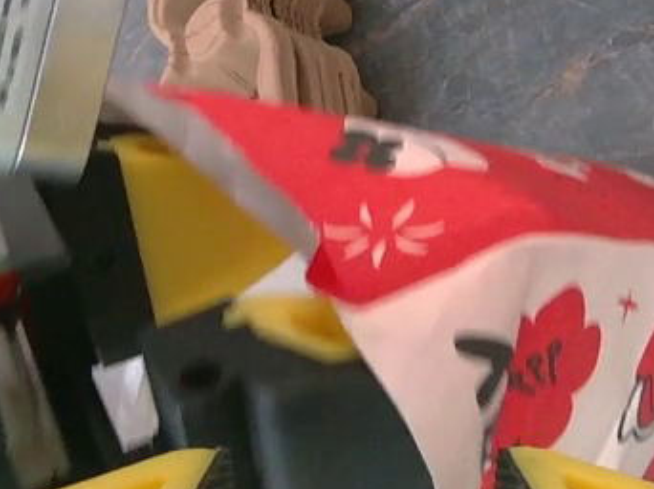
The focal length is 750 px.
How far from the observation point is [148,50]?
669 millimetres

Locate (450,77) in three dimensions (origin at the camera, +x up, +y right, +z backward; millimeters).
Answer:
(96, 71, -422)

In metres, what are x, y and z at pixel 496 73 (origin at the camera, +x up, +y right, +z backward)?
(0.093, 0.092, -0.399)

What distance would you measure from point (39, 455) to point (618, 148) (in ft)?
0.997

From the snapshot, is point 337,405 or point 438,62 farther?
point 438,62

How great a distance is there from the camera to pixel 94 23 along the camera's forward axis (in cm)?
10.8

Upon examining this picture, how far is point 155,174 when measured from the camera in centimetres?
17.7

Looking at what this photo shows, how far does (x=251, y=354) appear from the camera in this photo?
0.112 meters

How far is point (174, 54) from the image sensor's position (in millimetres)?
439

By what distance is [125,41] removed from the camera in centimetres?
70.3

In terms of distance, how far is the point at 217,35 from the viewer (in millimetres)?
410

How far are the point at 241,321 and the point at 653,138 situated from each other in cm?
27.8

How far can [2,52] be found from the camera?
0.339 ft

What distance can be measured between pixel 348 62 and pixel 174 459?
35.7cm

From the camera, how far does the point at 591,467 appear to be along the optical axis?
82mm

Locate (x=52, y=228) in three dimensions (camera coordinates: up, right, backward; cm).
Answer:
(0.3, -4.9, -13.7)

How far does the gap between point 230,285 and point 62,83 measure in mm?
96

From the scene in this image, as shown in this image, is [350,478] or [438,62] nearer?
[350,478]

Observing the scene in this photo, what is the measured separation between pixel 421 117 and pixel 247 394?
1.148 feet

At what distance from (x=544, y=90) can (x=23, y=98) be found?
31.7 centimetres
